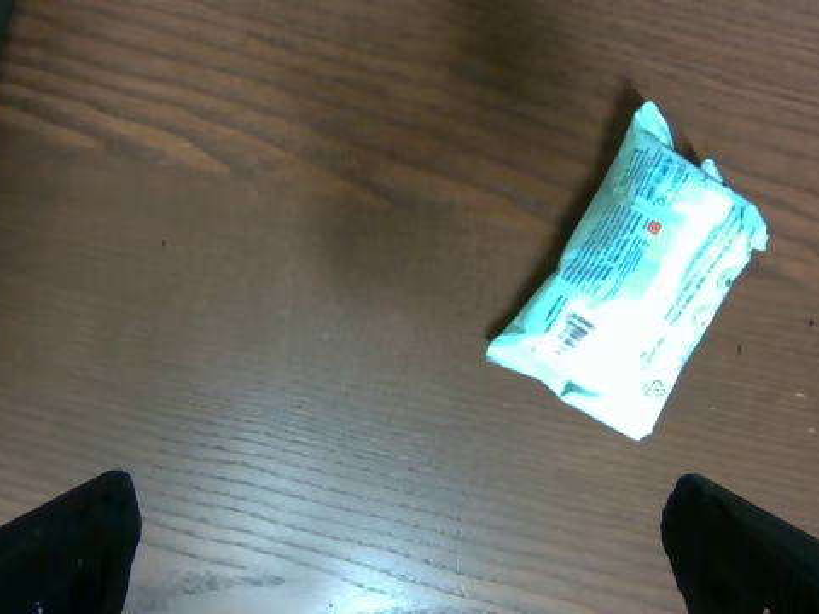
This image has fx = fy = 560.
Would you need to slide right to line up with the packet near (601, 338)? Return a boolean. true
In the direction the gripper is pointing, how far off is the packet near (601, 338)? about 139 mm
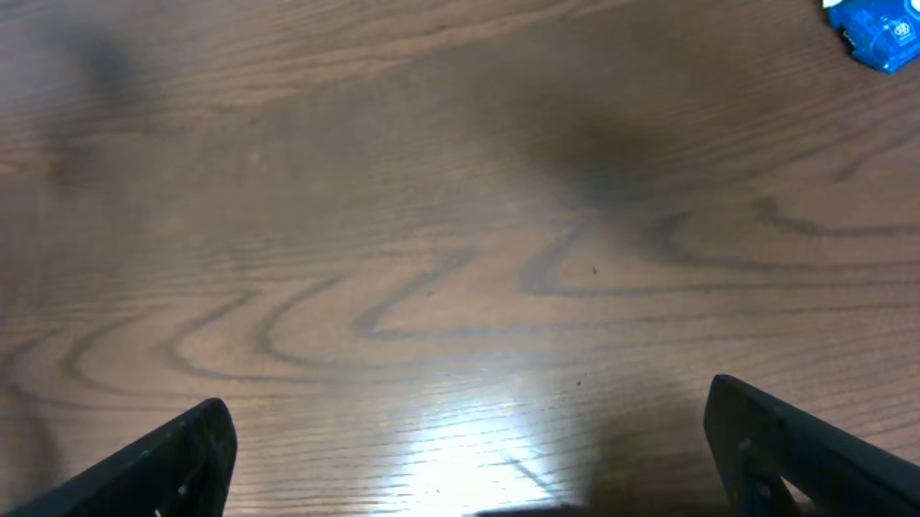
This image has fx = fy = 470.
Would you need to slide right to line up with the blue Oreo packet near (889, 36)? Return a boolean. true
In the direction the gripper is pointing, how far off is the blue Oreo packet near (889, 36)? about 267 mm
